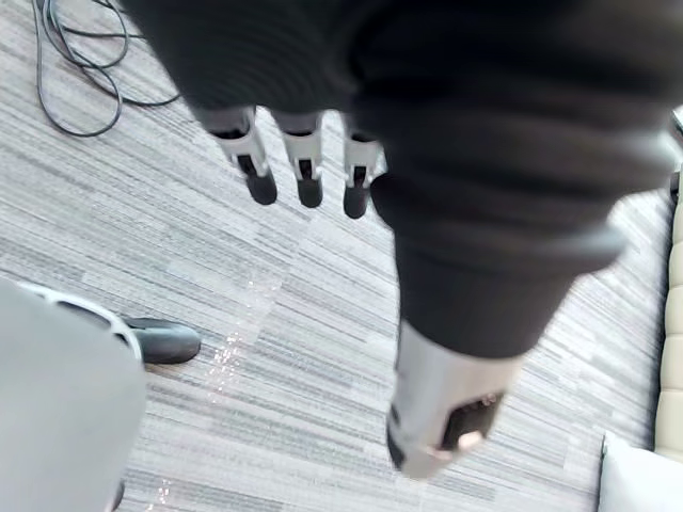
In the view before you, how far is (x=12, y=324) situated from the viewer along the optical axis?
212 millimetres

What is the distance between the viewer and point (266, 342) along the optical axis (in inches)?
21.55

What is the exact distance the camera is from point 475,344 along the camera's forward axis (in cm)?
7.3

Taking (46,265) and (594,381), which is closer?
(46,265)

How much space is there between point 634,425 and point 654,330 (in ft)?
1.011

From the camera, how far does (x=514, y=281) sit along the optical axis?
62 millimetres

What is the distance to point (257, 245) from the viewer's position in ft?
1.815

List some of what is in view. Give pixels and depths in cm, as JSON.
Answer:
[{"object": "white cushion", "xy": [640, 482], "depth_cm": 86.2}]

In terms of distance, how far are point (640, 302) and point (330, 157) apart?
1.077 metres

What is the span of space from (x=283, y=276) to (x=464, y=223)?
531 millimetres

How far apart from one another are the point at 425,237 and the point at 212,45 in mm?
54

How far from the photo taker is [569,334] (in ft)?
2.857

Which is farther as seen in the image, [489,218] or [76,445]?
[76,445]

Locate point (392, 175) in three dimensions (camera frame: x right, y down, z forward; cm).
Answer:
(0.8, -1.7, 6.1)

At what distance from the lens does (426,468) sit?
0.098 m

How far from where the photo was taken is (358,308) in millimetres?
621

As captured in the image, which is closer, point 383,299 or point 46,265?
point 46,265

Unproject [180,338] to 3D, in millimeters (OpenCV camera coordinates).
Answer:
(-254, 110, 485)
